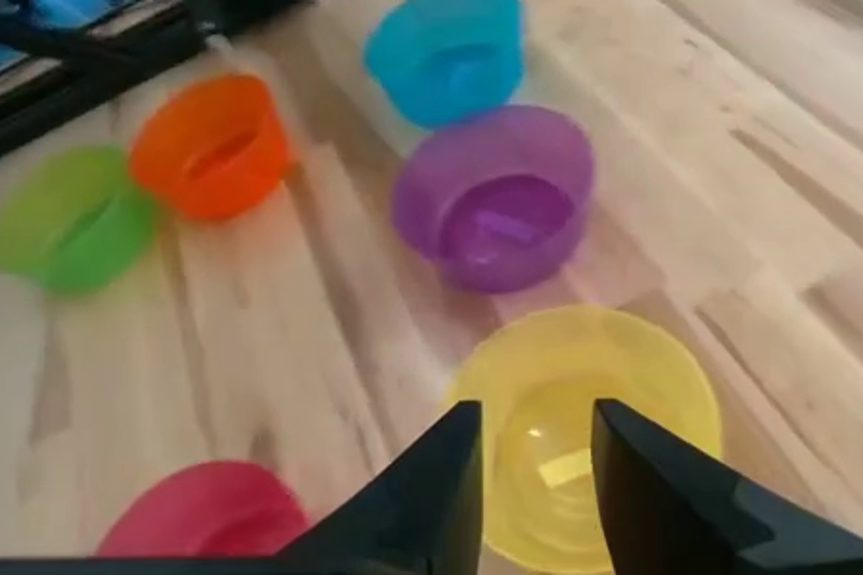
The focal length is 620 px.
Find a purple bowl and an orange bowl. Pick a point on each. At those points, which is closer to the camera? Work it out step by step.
Purple bowl: at (493, 190), depth: about 39.8 cm
Orange bowl: at (211, 148), depth: about 50.2 cm
Comparison: 39.8 < 50.2
Closer: purple bowl
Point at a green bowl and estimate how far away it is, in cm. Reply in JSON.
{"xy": [58, 202], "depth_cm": 49.0}
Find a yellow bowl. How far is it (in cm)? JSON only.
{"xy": [578, 355], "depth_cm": 31.8}
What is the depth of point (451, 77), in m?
0.471
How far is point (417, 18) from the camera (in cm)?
47.1
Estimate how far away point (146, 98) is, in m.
0.574
